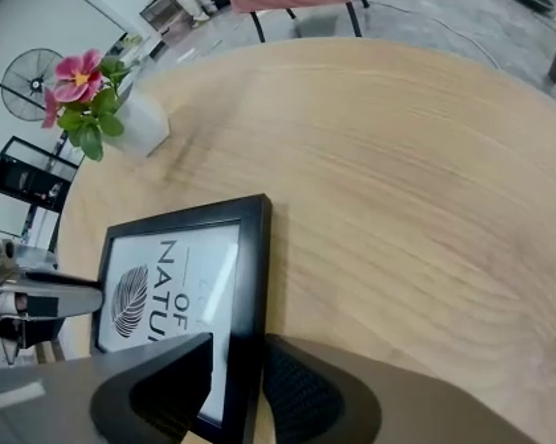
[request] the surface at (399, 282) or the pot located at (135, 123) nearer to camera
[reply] surface at (399, 282)
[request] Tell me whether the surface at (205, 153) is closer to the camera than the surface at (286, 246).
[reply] no
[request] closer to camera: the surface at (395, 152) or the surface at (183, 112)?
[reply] surface at (395, 152)
